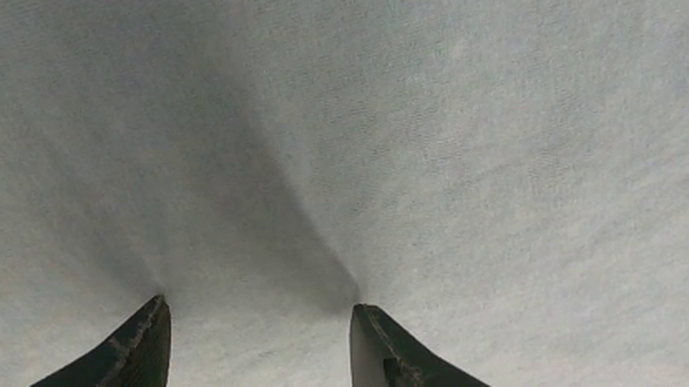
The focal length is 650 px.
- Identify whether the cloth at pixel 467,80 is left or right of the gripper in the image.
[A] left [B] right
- B
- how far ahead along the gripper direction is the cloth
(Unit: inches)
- 0.6 inches
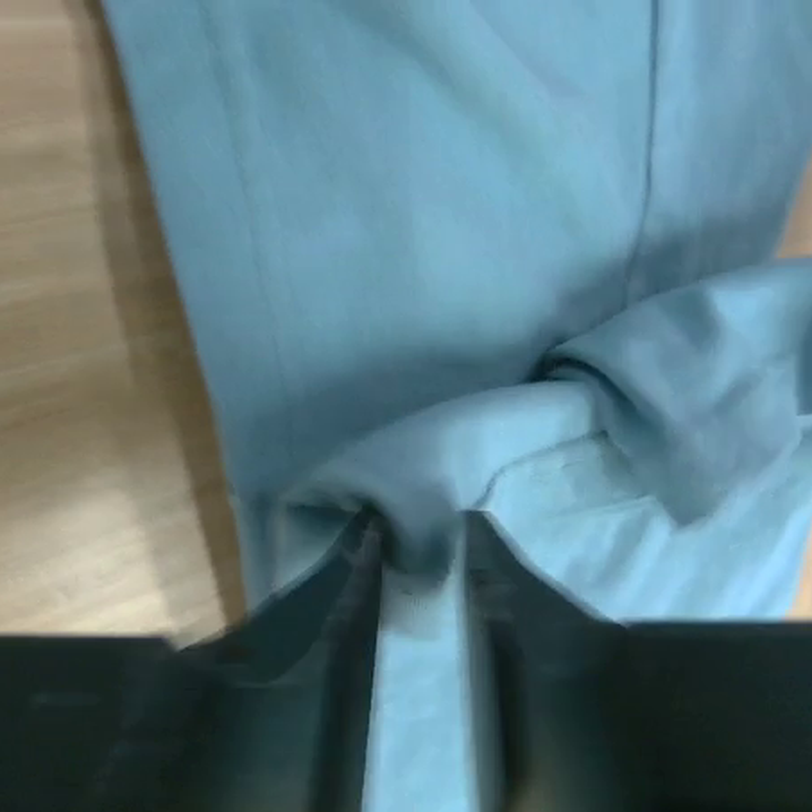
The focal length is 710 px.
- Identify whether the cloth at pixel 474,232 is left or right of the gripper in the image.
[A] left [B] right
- B
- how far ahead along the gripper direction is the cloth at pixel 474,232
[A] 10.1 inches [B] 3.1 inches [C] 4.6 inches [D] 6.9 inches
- B
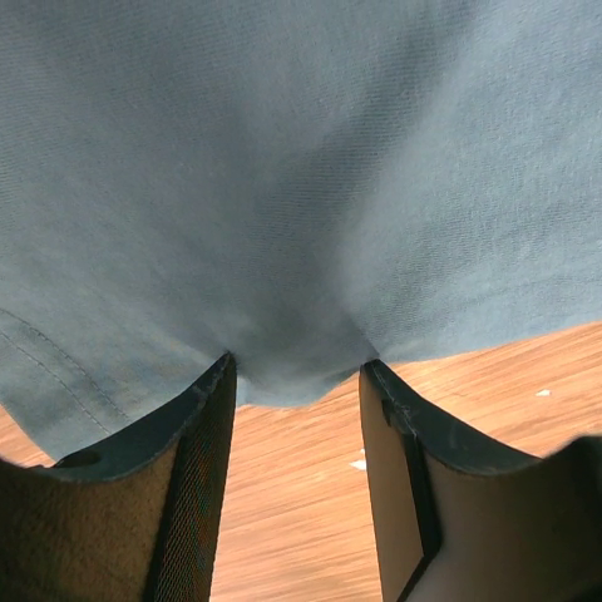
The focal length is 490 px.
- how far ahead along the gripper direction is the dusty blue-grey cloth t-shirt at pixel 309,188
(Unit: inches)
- 0.2 inches
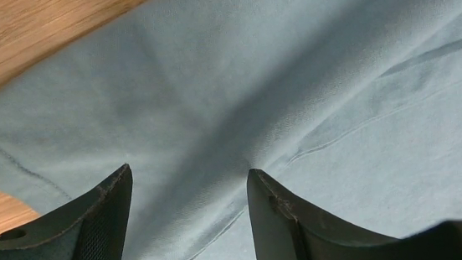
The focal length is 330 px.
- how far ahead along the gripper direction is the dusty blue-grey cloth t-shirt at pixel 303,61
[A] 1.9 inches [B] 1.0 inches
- A
